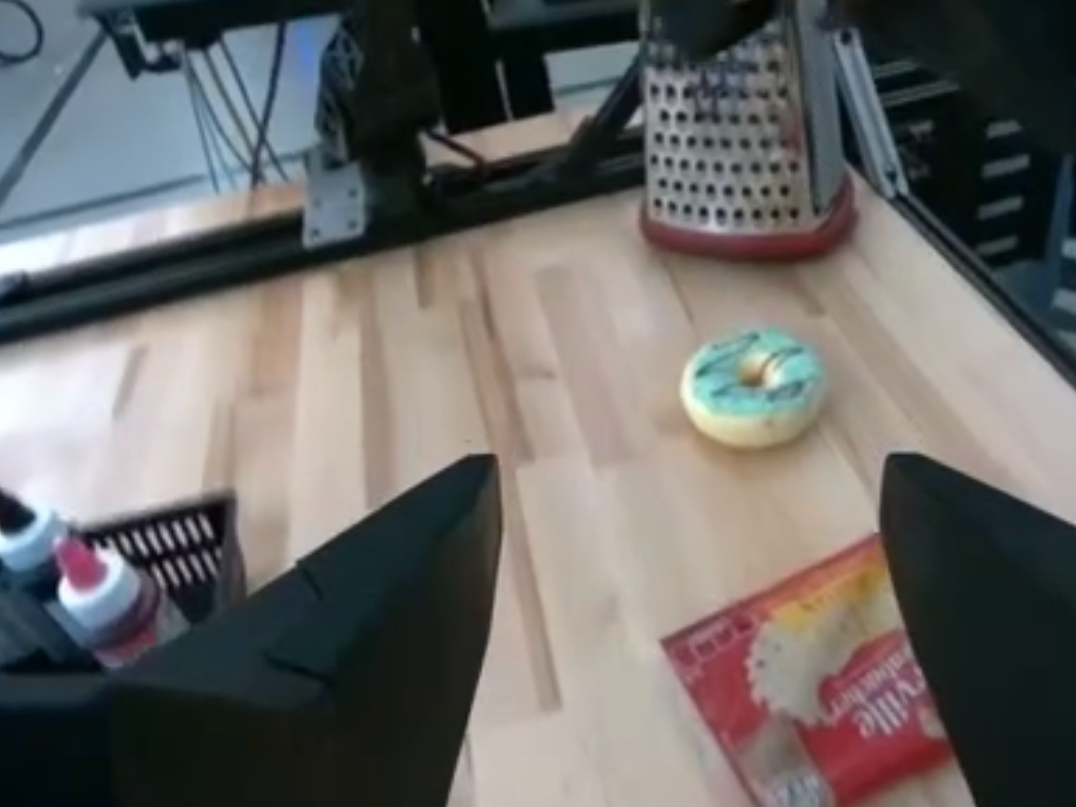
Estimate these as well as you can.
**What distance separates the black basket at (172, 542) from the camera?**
That's 18.5 inches.

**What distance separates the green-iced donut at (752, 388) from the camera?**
That's 20.2 inches.

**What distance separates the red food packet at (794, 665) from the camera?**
That's 15.2 inches.

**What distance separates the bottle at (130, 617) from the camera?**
That's 14.9 inches.

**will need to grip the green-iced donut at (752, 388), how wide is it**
Roughly 3.1 inches.

